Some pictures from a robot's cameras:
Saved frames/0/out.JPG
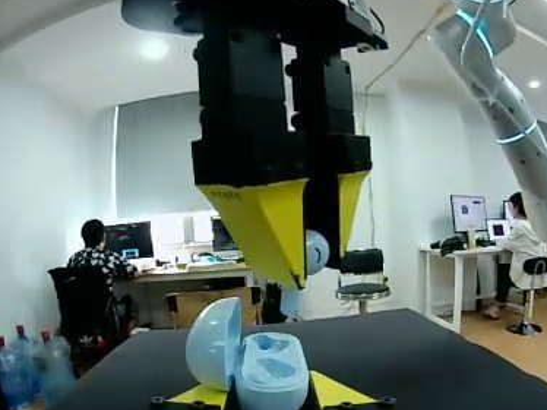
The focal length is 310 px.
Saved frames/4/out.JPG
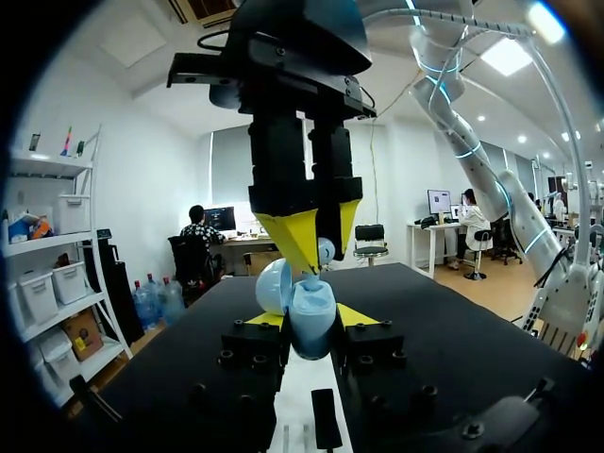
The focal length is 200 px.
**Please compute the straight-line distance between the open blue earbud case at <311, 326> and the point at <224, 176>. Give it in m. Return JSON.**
{"answer_m": 3.20}

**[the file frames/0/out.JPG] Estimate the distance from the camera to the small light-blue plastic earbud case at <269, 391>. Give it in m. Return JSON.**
{"answer_m": 0.08}

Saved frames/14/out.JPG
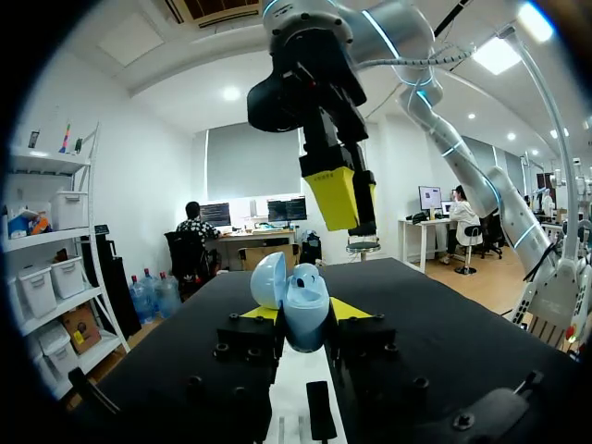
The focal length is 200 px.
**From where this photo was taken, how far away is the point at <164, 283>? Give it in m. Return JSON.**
{"answer_m": 1.44}

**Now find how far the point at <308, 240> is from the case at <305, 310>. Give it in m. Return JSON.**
{"answer_m": 2.53}

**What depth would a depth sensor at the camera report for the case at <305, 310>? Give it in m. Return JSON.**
{"answer_m": 0.09}

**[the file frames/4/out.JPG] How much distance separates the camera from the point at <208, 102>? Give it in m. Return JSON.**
{"answer_m": 1.87}

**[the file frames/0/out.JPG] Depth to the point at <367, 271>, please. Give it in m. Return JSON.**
{"answer_m": 2.03}

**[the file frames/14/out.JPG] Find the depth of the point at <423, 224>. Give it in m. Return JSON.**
{"answer_m": 2.10}

